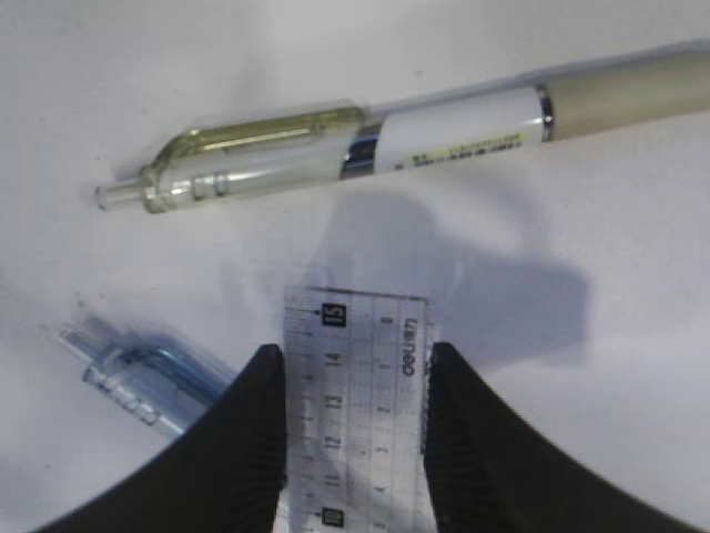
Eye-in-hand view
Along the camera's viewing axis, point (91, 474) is 14 cm out.
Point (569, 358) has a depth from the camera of 12 cm.
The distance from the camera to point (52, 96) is 12 cm.
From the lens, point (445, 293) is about 12 cm away.
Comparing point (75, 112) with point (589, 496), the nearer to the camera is point (589, 496).
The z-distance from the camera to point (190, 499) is 7 cm.
